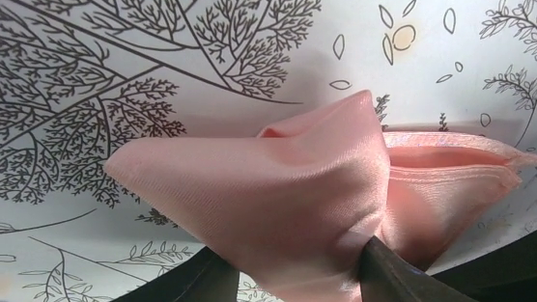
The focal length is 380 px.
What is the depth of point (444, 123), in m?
0.14
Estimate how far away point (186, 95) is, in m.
0.10
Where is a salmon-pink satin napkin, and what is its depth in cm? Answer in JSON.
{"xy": [288, 202], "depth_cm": 10.9}
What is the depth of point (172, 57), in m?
0.09
